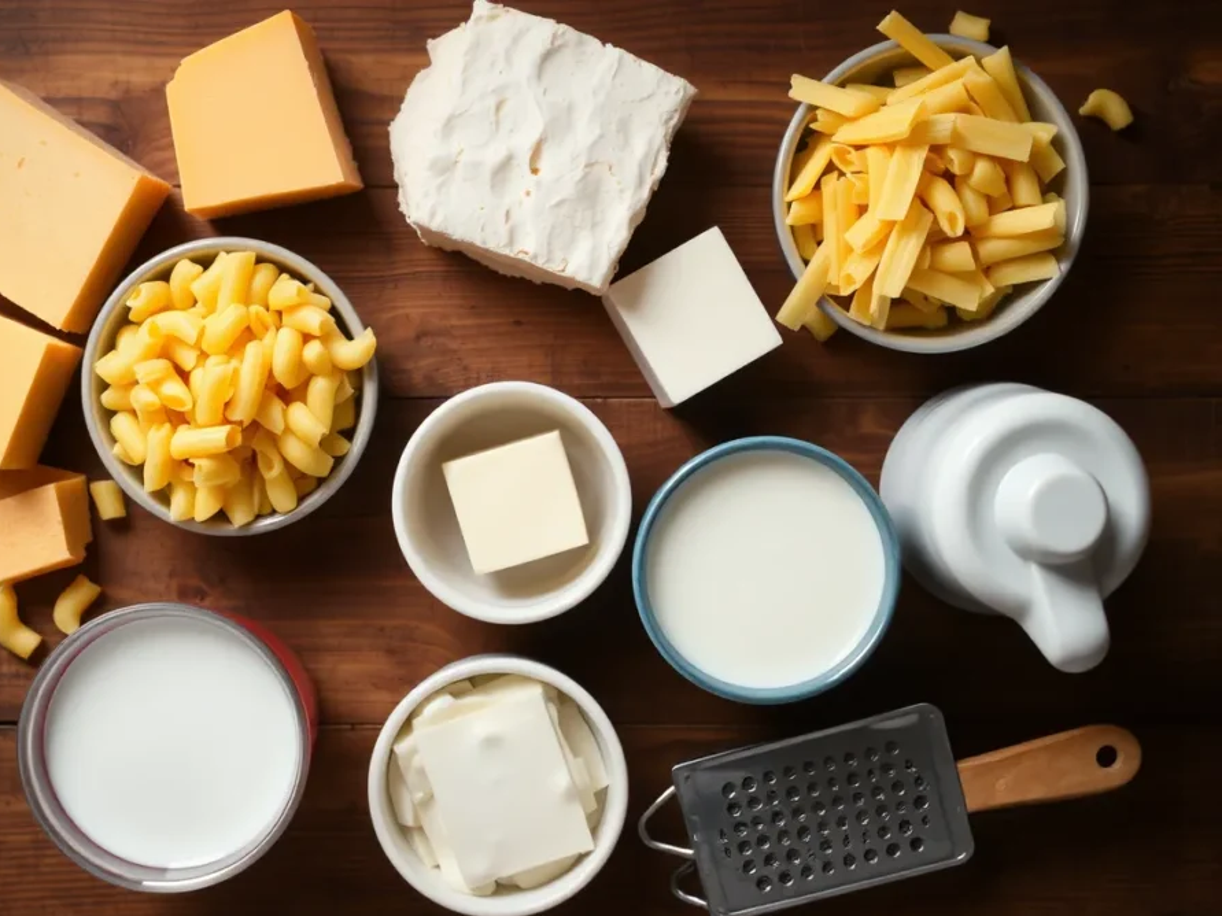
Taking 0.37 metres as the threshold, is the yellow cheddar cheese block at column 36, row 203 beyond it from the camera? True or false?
true
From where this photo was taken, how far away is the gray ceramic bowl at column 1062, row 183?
about 71.1 centimetres
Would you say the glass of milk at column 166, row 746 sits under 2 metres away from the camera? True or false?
true
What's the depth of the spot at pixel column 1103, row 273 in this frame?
about 75.2 centimetres
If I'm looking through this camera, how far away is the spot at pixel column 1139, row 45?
about 74.9 centimetres
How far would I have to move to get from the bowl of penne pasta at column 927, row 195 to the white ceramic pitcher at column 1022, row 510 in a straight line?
about 15.3 centimetres
